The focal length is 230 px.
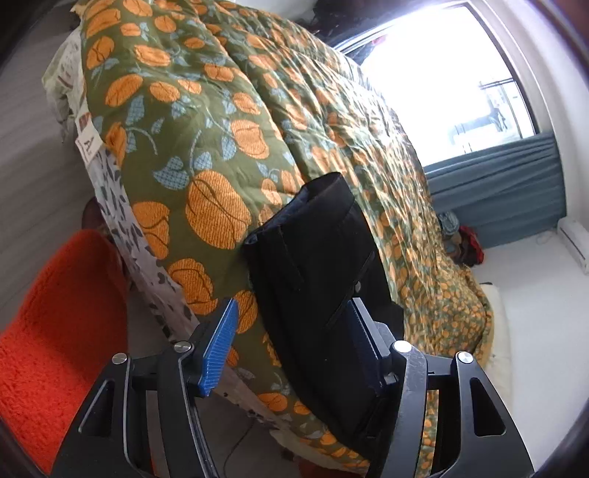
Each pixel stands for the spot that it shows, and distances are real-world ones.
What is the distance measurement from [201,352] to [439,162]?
2.62 m

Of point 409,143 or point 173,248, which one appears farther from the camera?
point 409,143

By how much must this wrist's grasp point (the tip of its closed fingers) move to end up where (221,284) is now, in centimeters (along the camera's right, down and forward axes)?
(-4.8, -0.6, 1.9)

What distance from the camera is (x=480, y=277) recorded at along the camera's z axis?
1781 mm

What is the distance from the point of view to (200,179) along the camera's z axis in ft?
0.46

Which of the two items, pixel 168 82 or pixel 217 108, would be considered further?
pixel 217 108

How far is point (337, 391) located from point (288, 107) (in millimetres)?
375

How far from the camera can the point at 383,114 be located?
99.0 centimetres

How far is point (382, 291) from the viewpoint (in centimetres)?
27.8

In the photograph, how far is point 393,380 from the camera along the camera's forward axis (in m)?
0.06

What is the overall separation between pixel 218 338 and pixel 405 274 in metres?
0.58

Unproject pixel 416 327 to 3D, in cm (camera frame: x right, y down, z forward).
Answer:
(39.1, 26.5, 59.4)

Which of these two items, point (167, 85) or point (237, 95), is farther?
point (237, 95)

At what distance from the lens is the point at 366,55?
2.22m

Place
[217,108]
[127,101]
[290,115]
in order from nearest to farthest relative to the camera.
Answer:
[127,101], [217,108], [290,115]

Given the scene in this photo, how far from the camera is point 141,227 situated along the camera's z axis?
0.14 metres

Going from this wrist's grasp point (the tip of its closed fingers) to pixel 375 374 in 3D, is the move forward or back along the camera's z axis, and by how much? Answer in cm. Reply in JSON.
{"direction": "back", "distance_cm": 6.2}

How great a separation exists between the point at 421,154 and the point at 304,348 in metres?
2.68

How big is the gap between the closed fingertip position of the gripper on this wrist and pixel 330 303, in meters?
0.08

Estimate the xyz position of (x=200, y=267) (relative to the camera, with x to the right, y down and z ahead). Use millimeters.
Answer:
(-61, 17, 143)

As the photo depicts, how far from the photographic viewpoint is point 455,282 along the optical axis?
116.4 centimetres

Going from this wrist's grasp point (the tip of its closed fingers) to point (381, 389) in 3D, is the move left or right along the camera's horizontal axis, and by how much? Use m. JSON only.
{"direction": "right", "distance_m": 0.031}

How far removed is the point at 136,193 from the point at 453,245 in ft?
9.02

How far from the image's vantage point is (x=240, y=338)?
161 mm

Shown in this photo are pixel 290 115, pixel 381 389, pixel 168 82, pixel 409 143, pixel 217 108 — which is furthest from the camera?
pixel 409 143

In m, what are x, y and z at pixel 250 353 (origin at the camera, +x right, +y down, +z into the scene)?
(-0.033, 0.090, 0.166)

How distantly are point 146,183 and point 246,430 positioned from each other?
81.9 centimetres
